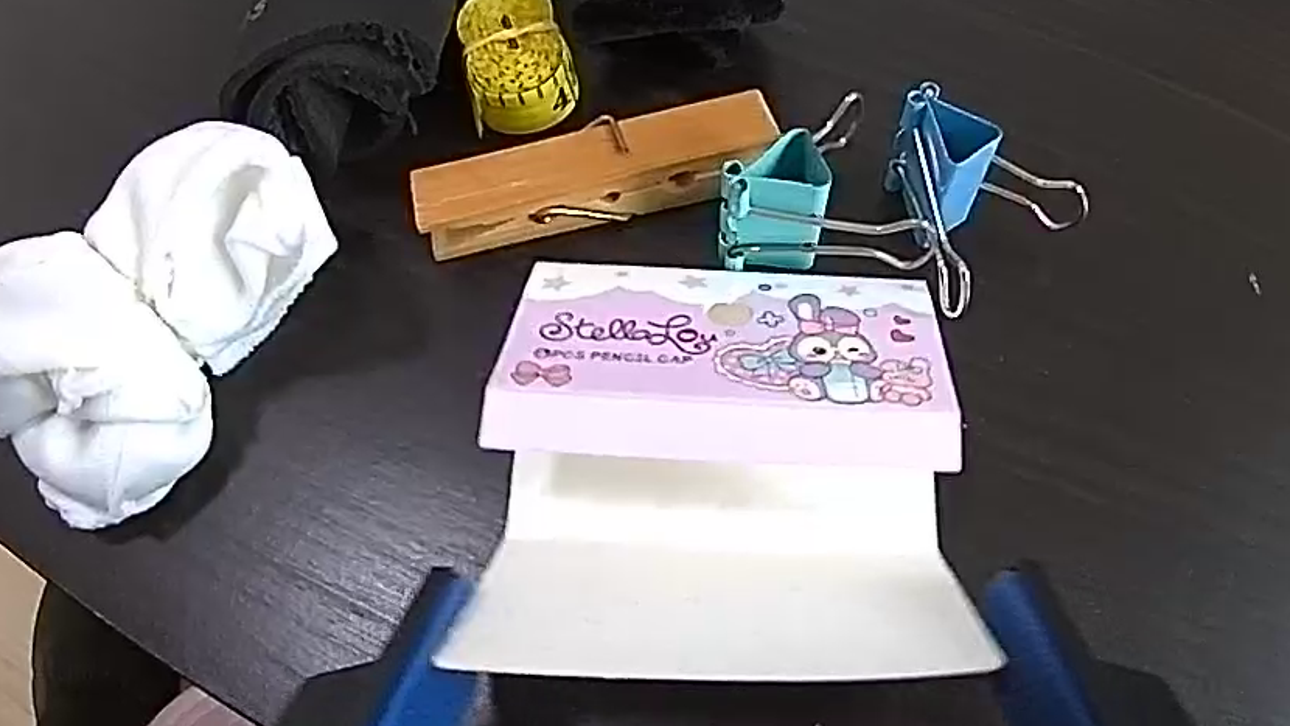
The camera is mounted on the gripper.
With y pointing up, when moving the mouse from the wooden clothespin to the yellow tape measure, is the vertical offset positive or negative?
positive
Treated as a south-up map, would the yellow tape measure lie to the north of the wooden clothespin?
no
